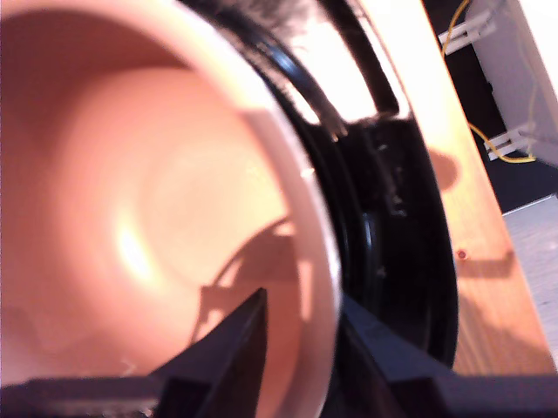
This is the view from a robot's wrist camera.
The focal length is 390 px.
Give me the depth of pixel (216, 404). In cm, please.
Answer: About 7.9 centimeters
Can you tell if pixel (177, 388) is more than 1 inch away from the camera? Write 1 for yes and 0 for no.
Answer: 1
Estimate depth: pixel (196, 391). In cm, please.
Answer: About 7.1 centimeters
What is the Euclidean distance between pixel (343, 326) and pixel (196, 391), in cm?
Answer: About 4.9 centimeters
